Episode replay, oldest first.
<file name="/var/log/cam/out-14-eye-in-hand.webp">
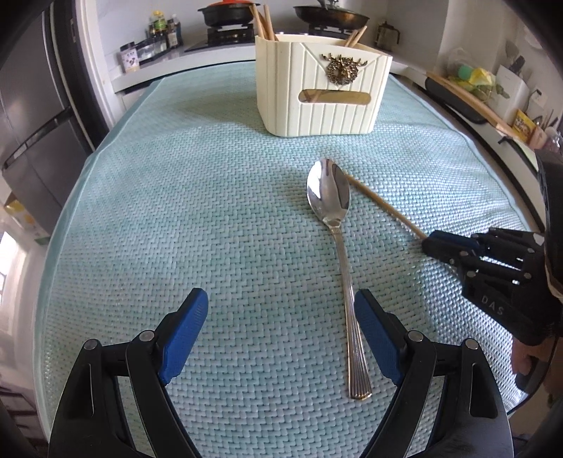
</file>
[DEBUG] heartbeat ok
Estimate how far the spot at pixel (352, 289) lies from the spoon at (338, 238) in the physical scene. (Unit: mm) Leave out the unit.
44
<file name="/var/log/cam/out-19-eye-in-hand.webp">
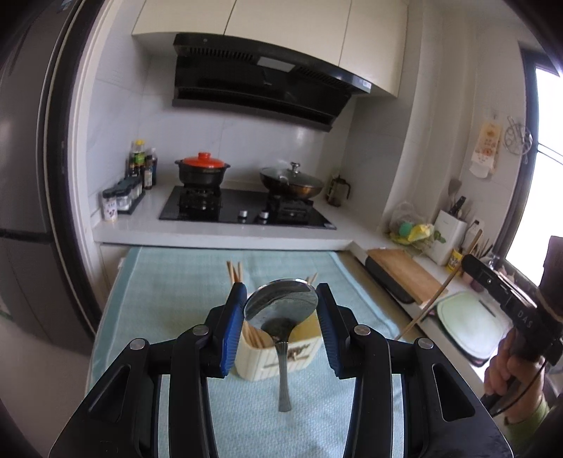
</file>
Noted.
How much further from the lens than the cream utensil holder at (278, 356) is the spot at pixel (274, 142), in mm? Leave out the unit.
1066
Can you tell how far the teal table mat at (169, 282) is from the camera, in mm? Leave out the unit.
533
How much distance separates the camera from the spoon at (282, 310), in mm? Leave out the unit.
107
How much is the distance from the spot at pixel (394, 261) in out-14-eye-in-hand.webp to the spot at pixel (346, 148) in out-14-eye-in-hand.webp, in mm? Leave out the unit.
152
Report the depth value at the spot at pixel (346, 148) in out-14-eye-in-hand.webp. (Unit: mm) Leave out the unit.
245
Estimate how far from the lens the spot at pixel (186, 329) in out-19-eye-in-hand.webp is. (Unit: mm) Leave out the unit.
421
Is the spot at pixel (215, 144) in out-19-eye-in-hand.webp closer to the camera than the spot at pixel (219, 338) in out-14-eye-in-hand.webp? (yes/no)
No
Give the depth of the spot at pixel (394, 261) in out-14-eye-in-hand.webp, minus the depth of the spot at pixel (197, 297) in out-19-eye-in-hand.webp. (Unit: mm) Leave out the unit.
-354
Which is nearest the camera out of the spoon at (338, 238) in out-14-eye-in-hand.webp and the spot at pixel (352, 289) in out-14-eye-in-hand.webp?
spot at pixel (352, 289) in out-14-eye-in-hand.webp
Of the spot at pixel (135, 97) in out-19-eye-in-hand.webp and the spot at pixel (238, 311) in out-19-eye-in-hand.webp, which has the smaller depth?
spot at pixel (238, 311) in out-19-eye-in-hand.webp
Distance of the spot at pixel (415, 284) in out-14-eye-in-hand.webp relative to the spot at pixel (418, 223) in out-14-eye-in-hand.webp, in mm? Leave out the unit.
70
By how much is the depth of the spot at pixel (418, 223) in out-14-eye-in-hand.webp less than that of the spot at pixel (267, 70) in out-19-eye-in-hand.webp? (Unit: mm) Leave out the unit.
603
